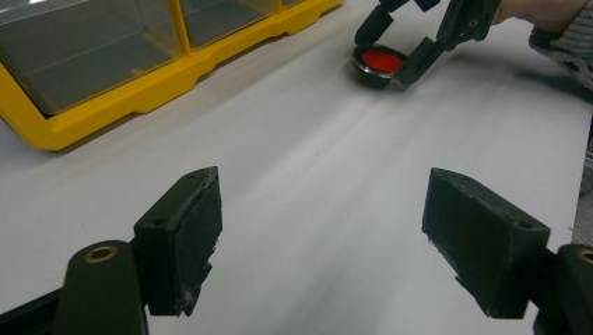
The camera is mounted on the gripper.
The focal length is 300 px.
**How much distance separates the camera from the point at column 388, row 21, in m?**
0.30 m

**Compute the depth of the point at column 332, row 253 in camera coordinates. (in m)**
0.18 m

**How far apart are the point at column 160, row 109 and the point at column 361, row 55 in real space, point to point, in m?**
0.19 m

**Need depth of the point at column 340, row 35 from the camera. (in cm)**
36 cm

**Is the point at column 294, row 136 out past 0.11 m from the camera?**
Yes

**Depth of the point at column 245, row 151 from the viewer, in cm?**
23 cm

